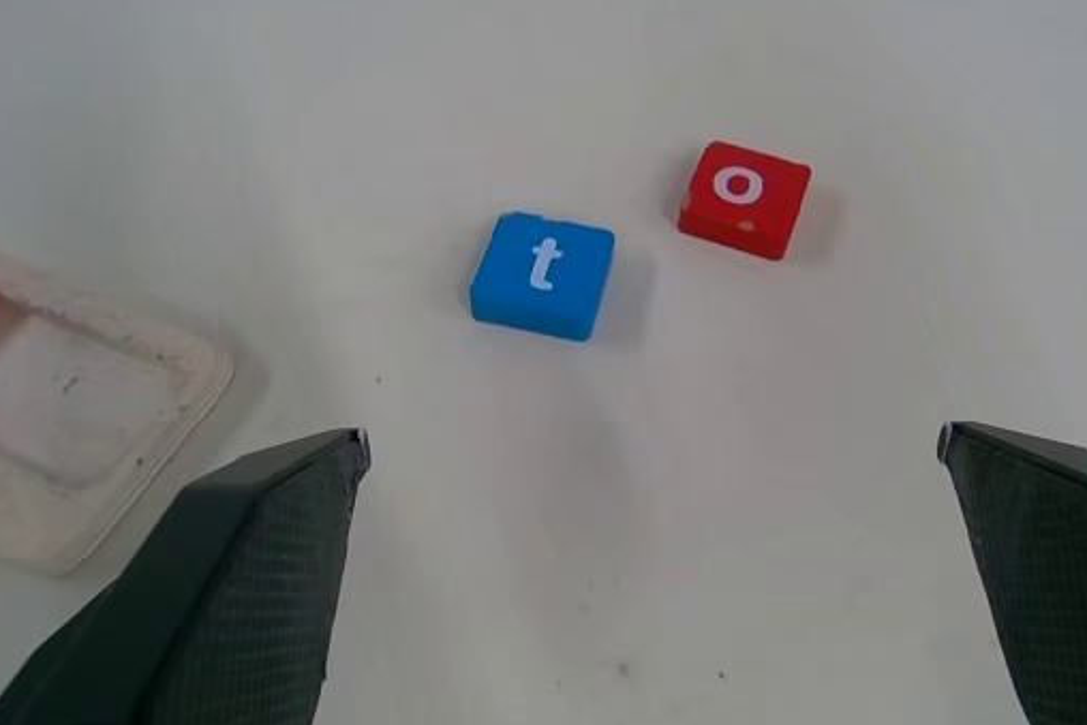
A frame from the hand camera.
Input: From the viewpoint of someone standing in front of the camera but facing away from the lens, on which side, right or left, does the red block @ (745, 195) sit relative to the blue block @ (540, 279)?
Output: right
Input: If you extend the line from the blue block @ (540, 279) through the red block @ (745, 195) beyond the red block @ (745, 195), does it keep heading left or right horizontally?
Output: right
